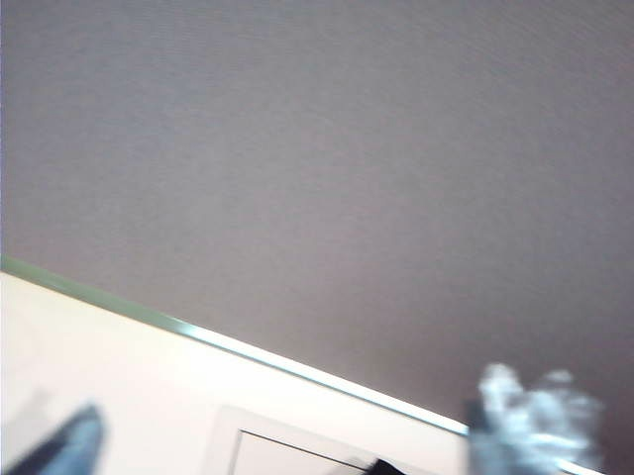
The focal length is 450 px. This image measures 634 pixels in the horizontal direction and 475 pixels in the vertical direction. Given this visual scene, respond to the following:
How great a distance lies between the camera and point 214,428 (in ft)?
0.803

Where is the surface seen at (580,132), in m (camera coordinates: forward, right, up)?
(0.206, 0.116, 0.049)

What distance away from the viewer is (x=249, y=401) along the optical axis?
0.267 m

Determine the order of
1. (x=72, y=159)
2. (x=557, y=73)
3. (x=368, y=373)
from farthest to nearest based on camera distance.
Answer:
(x=368, y=373) → (x=72, y=159) → (x=557, y=73)

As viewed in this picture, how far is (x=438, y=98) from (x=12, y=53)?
0.660ft

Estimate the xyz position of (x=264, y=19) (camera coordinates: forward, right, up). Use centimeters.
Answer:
(19.3, -2.6, 9.4)

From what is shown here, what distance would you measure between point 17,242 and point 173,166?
0.117 m

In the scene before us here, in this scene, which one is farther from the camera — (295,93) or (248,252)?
(248,252)

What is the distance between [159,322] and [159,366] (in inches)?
1.28

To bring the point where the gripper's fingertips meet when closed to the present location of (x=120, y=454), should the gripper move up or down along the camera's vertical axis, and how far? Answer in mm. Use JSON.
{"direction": "down", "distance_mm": 64}

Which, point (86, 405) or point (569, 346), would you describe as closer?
point (86, 405)

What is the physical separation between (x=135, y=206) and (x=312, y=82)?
122mm

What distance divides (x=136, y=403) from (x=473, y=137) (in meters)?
0.217

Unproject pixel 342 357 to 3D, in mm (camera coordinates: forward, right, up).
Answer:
(300, 11, -80)

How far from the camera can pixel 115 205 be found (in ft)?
0.829

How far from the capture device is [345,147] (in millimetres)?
221

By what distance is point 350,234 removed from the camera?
0.816 feet

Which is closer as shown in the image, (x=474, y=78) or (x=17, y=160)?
(x=474, y=78)

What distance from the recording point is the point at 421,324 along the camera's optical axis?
280 mm

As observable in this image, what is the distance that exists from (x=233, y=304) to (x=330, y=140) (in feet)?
0.408

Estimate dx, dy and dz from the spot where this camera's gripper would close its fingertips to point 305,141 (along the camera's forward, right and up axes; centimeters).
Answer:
(12.6, 0.0, 8.6)

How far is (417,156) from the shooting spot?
222 millimetres

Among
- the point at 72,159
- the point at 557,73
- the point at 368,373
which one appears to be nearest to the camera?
the point at 557,73

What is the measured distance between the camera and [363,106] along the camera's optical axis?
209 millimetres

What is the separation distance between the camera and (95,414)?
223mm

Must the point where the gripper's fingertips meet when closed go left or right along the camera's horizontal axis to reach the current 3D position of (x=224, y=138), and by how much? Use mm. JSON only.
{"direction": "left", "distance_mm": 41}

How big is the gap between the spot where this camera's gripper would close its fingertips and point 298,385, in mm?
206
